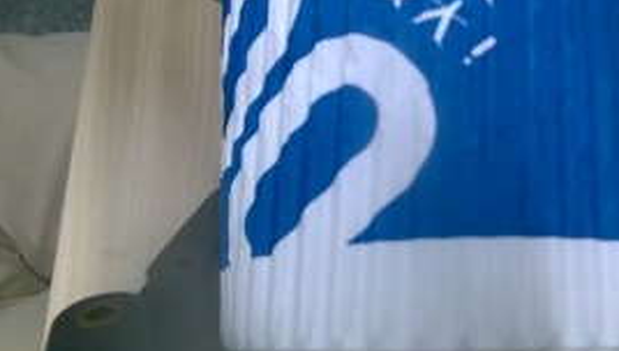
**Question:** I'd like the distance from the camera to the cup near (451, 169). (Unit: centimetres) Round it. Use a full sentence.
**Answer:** In this image, the depth of the cup near (451, 169) is roughly 5 cm.

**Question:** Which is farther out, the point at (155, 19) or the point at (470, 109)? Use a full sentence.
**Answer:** For the point at (155, 19) versus the point at (470, 109), the deeper object is the point at (155, 19).

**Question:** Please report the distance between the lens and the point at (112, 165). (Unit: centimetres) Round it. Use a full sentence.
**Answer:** The distance between the lens and the point at (112, 165) is 23 cm.

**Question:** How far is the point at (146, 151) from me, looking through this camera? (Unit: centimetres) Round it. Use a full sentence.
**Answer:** From where the picture was taken, the point at (146, 151) is about 23 cm away.

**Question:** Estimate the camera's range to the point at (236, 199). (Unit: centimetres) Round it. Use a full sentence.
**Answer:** The range from the camera to the point at (236, 199) is 7 cm.

